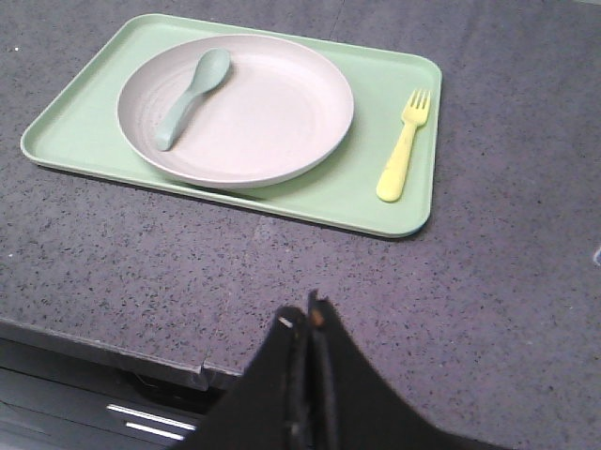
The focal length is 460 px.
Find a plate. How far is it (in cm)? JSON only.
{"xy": [278, 114], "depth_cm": 47.3}
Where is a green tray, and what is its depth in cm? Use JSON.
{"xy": [76, 136], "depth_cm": 44.8}
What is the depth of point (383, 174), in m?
0.419
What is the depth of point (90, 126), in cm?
45.8
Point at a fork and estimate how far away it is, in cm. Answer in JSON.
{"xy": [391, 183], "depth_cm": 41.2}
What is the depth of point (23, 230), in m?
0.381
